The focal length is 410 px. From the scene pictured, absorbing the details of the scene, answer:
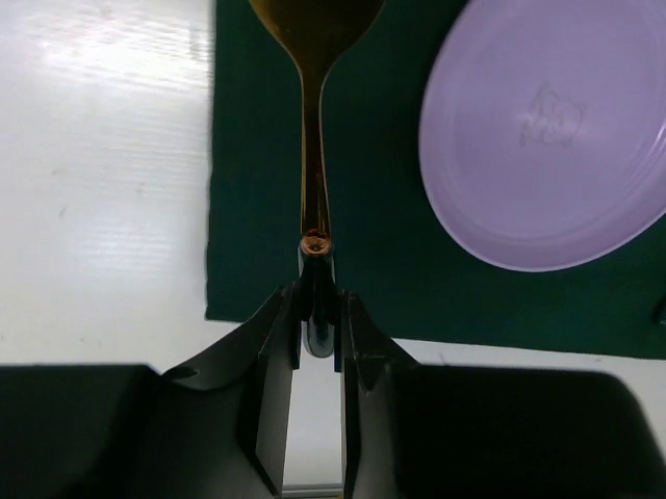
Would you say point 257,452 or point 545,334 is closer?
point 257,452

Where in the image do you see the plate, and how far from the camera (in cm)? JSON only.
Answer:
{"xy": [541, 146], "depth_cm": 26.6}

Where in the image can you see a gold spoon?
(313, 125)

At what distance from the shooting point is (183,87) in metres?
0.23

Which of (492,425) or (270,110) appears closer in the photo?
(492,425)

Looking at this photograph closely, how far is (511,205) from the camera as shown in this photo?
11.08 inches

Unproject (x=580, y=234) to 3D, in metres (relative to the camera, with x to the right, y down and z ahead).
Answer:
(0.176, -0.014, 0.289)

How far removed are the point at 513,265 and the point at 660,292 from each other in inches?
6.37

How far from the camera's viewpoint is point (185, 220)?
10.44 inches

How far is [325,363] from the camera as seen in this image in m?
0.33

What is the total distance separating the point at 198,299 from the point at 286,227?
0.09 meters

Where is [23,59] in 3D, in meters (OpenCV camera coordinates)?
(-0.164, -0.103, 0.214)

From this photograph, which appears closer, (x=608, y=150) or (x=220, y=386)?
(x=220, y=386)

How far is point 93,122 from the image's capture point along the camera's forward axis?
23.2 cm

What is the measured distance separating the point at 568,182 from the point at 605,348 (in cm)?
17.0

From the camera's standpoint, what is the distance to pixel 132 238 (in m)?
0.27

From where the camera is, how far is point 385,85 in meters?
0.24

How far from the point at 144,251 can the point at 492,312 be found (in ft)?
0.85

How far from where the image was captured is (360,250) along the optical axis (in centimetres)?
28.2
